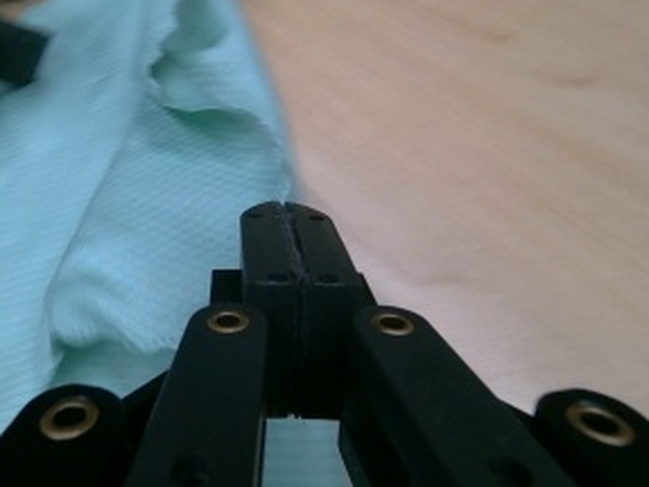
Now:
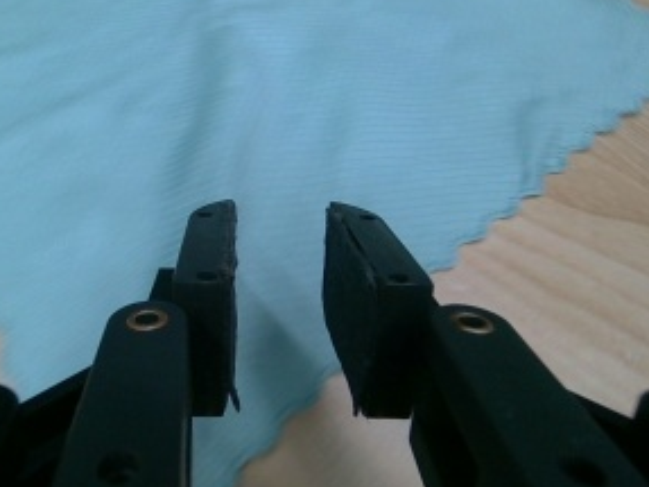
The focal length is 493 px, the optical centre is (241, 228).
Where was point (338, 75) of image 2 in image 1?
hidden
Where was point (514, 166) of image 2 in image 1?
hidden
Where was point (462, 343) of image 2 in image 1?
on the gripper
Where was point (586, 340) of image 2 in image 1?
out of view
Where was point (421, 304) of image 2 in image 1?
on the gripper
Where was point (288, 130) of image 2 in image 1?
hidden
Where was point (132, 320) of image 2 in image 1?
on the gripper
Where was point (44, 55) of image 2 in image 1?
out of view
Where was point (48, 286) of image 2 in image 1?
out of view
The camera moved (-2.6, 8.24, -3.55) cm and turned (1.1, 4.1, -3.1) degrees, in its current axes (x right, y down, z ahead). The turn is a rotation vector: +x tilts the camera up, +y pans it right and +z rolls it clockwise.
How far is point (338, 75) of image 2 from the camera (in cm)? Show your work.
Same point in image 1: hidden, so can't triangulate
Estimated depth ≈ 17.6 cm
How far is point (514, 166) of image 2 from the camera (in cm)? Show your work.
Same point in image 1: hidden, so can't triangulate
Estimated depth ≈ 15.9 cm
